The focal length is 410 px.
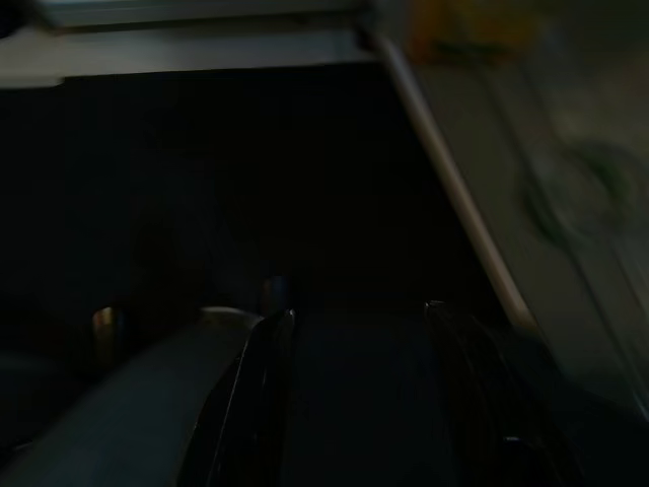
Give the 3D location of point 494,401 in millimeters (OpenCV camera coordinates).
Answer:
(29, 27, 70)

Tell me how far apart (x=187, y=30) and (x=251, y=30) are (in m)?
0.11

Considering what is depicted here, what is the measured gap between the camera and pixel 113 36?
2.167 feet

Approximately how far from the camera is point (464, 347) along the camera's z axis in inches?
3.24

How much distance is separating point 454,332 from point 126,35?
0.76 metres

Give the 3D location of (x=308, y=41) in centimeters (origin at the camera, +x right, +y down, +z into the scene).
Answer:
(-3.0, -33.2, 67.3)

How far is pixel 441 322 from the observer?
9.5cm

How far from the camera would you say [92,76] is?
25.75 inches

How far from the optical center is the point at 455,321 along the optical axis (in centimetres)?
9.2

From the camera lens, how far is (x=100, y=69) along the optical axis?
656 mm

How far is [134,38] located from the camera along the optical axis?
66.2cm

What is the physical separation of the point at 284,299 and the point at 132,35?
50.1 cm

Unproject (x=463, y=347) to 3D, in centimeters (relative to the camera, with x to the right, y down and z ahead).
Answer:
(2.8, 2.1, 8.2)

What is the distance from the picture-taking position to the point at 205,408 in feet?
0.23

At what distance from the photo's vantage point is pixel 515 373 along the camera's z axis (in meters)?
0.07
